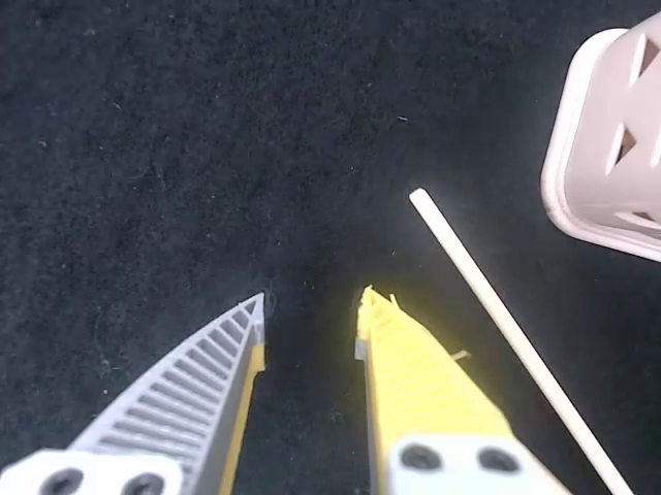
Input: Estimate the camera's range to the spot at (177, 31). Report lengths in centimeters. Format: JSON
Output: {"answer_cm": 14.0}
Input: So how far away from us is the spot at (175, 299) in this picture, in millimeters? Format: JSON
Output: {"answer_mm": 143}
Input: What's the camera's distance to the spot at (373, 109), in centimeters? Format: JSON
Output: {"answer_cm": 15.0}
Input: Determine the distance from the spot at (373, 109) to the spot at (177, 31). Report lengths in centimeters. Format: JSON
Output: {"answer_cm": 6.4}
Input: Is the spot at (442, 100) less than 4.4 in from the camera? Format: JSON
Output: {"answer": false}
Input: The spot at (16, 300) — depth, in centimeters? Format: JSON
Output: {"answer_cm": 13.6}
